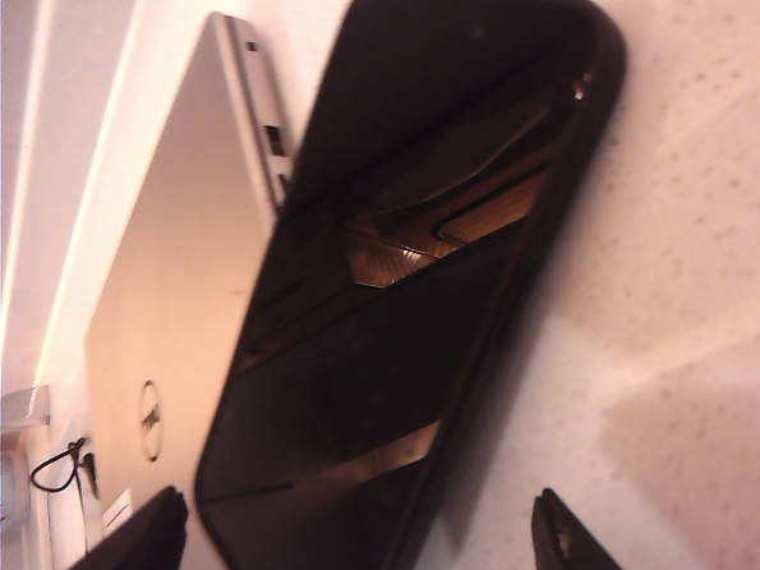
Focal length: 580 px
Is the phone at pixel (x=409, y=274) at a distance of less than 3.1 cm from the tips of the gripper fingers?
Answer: No.
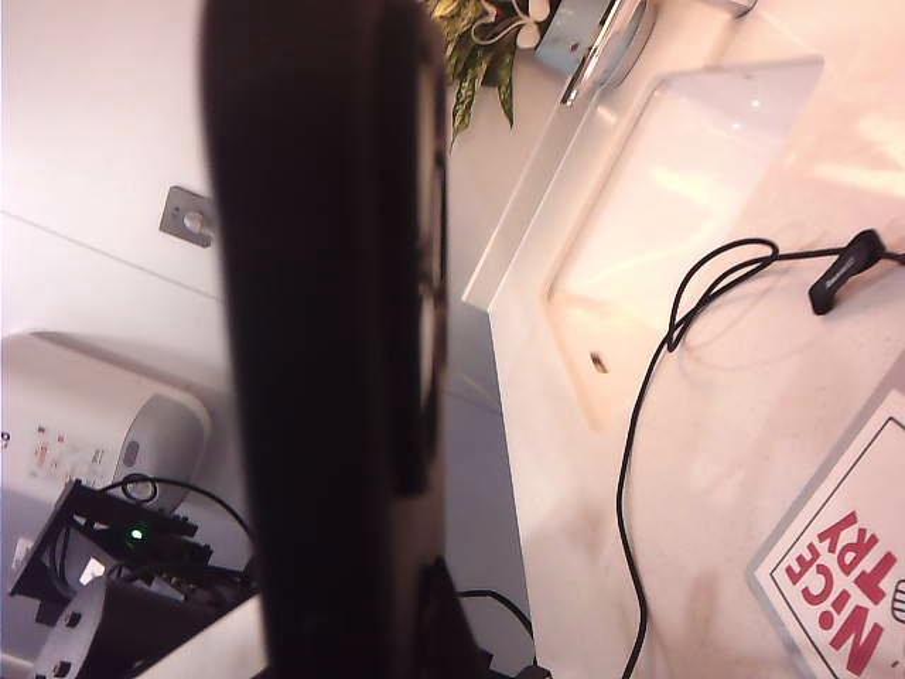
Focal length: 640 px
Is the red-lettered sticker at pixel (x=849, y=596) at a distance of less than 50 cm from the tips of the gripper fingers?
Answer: Yes.
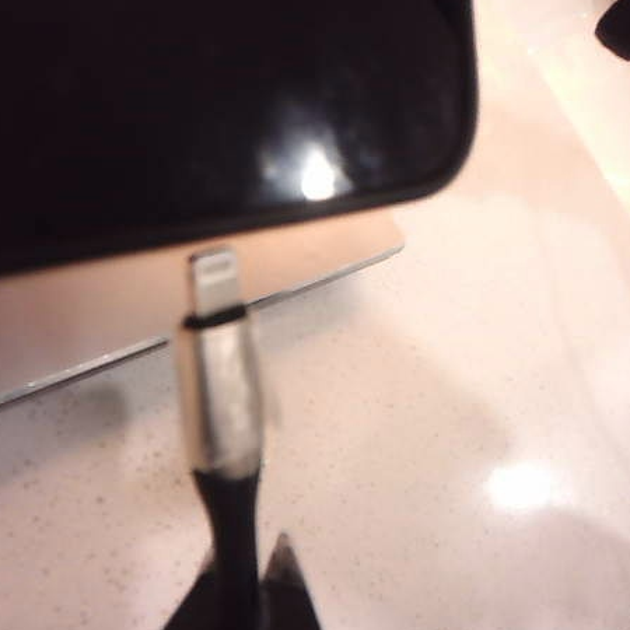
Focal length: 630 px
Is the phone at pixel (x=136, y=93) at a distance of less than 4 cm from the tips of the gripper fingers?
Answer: No.
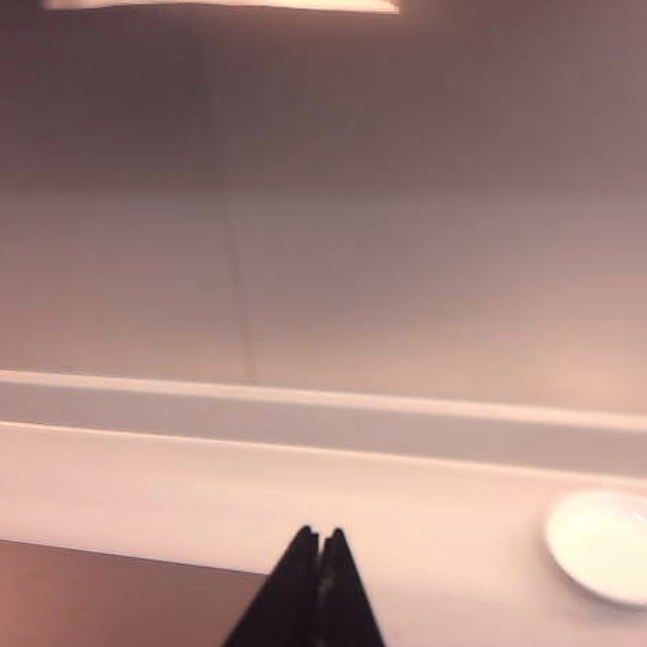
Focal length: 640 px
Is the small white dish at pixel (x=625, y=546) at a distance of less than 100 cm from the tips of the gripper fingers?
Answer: Yes.
